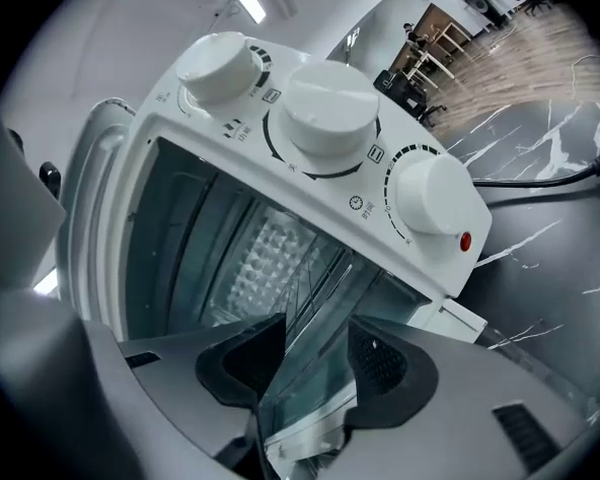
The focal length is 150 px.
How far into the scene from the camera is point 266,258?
1.040 ft

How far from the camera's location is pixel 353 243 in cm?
6.8

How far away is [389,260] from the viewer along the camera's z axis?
6.8 cm

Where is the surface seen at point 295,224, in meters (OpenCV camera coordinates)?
(-0.009, -0.031, 0.307)

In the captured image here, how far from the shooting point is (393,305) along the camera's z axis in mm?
110

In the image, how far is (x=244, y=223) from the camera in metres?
0.27

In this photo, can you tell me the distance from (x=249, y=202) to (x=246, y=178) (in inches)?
7.96

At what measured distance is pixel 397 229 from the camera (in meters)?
0.06

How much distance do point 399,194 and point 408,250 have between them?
0.03 meters

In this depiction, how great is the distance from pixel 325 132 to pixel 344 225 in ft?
0.12

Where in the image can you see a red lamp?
(463, 242)

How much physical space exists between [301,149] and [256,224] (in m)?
0.26

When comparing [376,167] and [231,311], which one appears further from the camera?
[231,311]

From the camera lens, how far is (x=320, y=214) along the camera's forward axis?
0.213ft

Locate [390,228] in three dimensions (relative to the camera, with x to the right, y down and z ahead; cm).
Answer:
(4.1, -0.5, 6.2)

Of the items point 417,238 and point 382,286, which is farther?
point 382,286

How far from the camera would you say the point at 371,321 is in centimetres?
7.6
